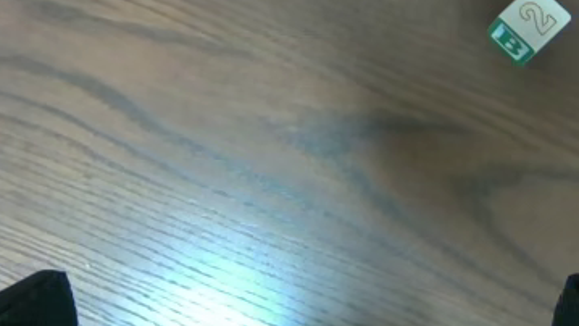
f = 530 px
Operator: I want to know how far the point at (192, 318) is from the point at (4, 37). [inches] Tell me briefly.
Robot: My estimate is 9 inches.
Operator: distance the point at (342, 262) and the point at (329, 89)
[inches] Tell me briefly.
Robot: Just about 4 inches.
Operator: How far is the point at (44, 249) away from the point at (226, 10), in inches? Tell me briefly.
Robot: approx 7 inches
